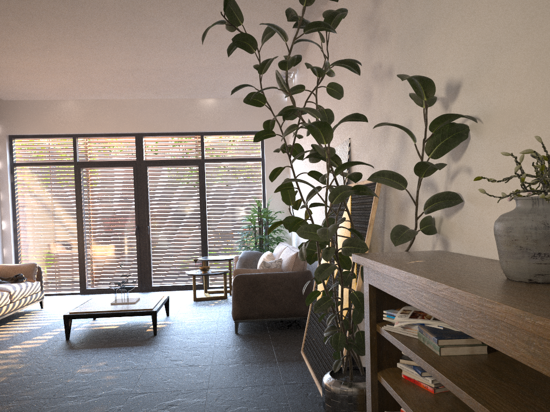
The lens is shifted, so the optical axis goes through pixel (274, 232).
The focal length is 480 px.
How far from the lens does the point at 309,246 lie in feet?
10.5

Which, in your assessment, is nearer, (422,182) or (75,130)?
(422,182)

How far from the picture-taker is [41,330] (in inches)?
234

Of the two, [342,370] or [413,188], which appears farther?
[342,370]

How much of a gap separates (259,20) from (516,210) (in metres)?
4.37

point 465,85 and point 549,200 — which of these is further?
point 465,85

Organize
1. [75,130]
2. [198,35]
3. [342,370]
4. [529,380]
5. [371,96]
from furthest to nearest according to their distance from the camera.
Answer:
[75,130] > [198,35] > [371,96] > [342,370] > [529,380]

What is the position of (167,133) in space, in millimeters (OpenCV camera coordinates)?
(-1970, -1801, 8702)

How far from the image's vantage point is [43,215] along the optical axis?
8645 millimetres

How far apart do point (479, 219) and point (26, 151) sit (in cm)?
858

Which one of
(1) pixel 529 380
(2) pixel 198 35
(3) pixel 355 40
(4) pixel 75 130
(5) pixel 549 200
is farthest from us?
(4) pixel 75 130

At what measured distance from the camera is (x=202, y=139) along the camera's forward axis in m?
8.76

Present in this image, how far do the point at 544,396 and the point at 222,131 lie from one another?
26.2 ft

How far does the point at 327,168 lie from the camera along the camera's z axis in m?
2.37

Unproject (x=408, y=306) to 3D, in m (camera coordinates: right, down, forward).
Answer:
(0.60, 0.33, 2.13)

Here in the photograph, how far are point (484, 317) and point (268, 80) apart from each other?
21.9ft

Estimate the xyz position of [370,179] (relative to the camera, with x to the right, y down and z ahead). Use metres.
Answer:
(0.46, -0.25, 2.28)

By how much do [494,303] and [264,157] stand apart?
799 centimetres

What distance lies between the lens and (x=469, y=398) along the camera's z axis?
1.35 meters

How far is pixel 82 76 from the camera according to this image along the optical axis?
22.3 feet

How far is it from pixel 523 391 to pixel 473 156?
1044 mm

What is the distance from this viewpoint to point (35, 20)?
4.85 m

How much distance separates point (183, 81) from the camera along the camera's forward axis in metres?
7.24
